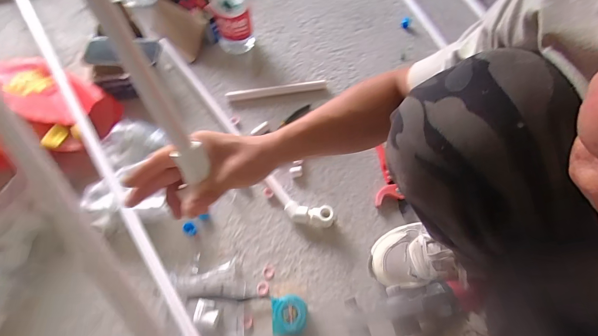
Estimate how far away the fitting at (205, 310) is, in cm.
53.4
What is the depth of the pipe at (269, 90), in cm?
74.4
